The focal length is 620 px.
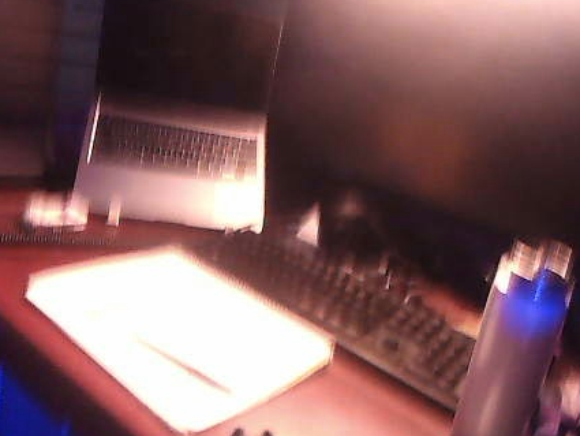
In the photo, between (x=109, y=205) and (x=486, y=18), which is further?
(x=109, y=205)

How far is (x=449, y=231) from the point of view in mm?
1010

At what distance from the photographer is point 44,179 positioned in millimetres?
1037

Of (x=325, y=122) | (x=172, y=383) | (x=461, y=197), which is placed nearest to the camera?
(x=172, y=383)

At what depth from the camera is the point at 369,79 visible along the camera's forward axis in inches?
39.99

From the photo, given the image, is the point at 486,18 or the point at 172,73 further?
the point at 172,73

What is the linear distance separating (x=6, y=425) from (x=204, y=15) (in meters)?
0.812

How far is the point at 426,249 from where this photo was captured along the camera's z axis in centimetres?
101.0

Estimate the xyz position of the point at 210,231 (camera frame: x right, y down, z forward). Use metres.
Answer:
(-0.129, 0.022, 1.015)

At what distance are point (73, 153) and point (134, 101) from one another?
0.464 ft

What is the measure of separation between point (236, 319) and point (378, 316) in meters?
0.178

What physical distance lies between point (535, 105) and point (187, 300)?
545 mm

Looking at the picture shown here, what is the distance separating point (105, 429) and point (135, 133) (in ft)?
1.995

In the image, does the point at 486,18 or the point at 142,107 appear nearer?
the point at 486,18

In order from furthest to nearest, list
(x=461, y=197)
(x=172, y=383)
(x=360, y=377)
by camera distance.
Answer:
(x=461, y=197) > (x=360, y=377) > (x=172, y=383)

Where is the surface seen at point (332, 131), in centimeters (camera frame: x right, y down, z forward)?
(7.5, -15.2, 108.6)

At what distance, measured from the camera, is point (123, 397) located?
59.8cm

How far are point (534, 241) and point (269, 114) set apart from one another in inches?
21.52

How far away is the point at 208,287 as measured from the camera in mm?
821

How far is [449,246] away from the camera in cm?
101.4

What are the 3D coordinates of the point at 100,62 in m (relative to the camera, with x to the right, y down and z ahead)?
(-0.338, -0.278, 1.110)

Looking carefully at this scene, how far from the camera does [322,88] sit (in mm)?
1087

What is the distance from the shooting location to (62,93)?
4.008ft
